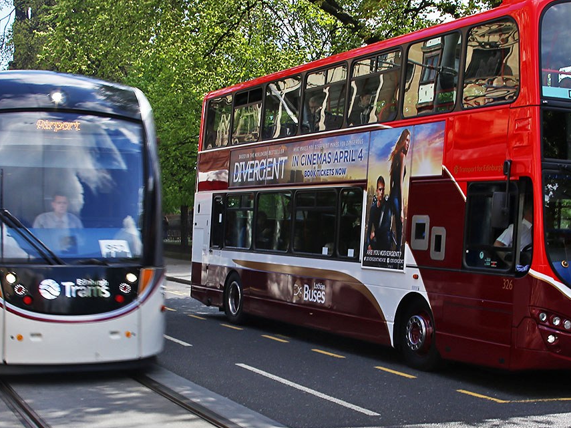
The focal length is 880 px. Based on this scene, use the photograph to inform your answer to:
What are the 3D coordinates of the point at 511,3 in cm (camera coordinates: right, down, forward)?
(259, -240, 996)

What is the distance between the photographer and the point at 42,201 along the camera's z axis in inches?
375

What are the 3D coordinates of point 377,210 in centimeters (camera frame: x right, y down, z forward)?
(127, -5, 1210)

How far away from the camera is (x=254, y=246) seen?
15658mm

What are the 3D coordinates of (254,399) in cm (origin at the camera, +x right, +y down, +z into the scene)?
(-31, 188, 892)

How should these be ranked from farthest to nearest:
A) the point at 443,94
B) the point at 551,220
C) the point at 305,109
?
the point at 305,109 > the point at 443,94 > the point at 551,220

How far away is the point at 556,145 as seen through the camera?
9319 mm

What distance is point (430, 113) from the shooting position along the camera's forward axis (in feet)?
36.4

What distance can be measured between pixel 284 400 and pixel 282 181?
6385 millimetres

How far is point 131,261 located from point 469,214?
12.8ft

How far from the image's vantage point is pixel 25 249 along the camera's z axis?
935cm

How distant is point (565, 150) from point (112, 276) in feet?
16.6

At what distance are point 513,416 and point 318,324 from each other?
5.43 m

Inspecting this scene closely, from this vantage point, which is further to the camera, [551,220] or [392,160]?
[392,160]

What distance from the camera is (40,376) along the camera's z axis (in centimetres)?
1004

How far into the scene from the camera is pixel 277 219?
48.9 feet

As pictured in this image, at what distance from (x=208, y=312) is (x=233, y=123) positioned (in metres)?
4.29

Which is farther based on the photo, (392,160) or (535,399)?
(392,160)

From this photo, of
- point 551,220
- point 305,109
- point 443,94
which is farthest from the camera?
point 305,109

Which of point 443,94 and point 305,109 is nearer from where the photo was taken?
point 443,94

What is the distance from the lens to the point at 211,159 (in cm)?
1785

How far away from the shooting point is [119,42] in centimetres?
2316

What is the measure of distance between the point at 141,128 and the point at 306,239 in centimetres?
444
